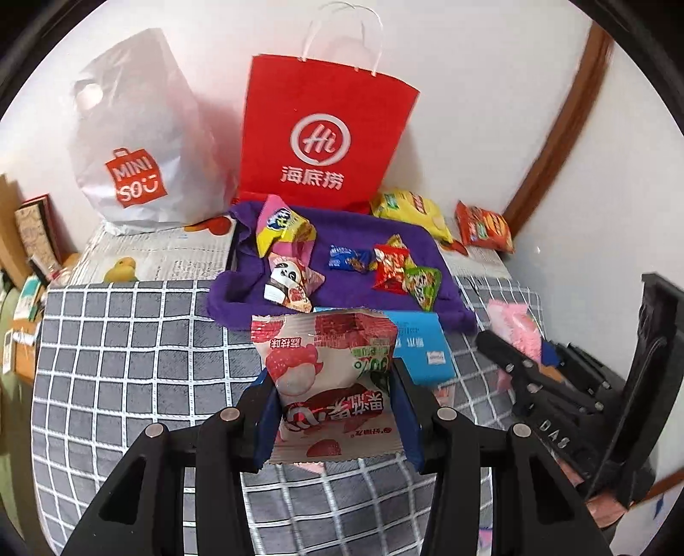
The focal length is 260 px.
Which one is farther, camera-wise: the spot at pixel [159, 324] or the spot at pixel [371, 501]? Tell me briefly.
I'd go with the spot at pixel [159, 324].

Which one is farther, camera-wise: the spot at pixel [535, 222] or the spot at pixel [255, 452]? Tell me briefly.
I'd go with the spot at pixel [535, 222].

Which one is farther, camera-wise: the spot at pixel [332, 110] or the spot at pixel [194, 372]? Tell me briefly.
I'd go with the spot at pixel [332, 110].

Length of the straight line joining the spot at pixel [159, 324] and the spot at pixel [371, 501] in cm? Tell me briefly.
31 cm or so.

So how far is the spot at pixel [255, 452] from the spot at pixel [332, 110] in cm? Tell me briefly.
I'd say 37 cm.

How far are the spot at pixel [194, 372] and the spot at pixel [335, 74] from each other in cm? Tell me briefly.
approx 39 cm

